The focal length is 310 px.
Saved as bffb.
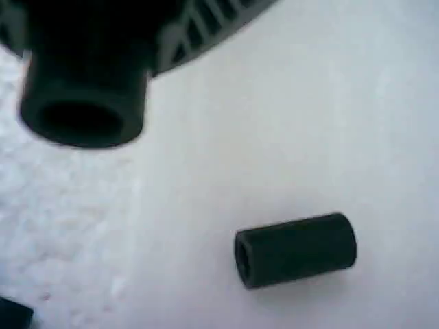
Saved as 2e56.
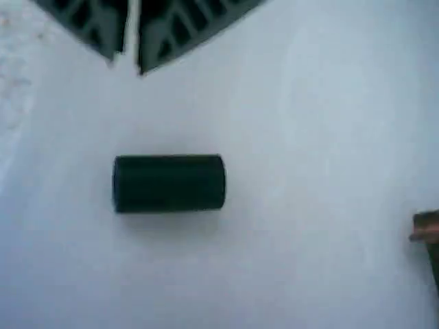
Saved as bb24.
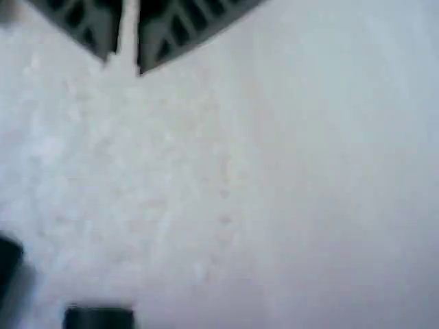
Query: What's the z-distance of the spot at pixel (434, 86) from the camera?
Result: 19.3 cm.
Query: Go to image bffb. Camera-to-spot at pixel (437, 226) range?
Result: 23.5 cm.
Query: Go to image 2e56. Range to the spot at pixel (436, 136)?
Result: 20.7 cm.
